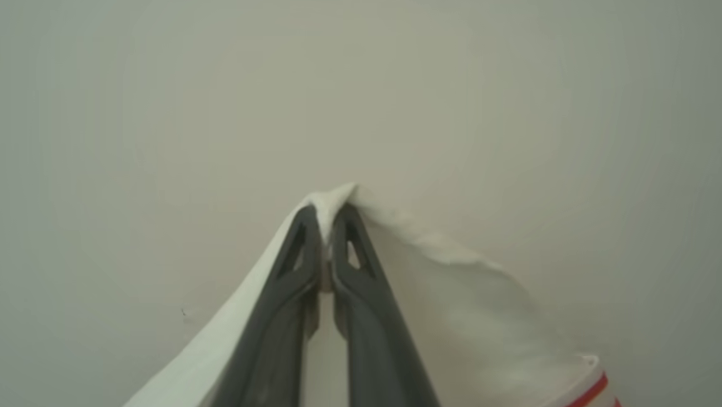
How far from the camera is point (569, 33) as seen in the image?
0.750 feet

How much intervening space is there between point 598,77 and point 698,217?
0.353ft

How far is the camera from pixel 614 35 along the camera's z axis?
0.229m

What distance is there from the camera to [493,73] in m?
0.228

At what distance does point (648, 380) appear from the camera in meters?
0.269

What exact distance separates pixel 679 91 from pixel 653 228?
8.1cm

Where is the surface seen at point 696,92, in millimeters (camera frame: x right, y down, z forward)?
(193, -64, 235)

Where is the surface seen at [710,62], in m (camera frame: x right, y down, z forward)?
(0.198, -0.080, 0.231)

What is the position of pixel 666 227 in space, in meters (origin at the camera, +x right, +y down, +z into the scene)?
(0.185, 0.014, 0.249)

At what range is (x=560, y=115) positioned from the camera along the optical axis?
0.771 ft

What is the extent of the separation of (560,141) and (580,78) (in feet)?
0.118

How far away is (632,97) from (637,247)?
0.089 metres

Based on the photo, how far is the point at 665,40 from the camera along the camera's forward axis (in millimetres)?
229

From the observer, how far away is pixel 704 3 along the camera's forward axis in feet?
0.729

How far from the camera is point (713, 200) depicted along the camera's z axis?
24.7 cm

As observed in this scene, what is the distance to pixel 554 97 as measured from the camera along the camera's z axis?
0.233 m
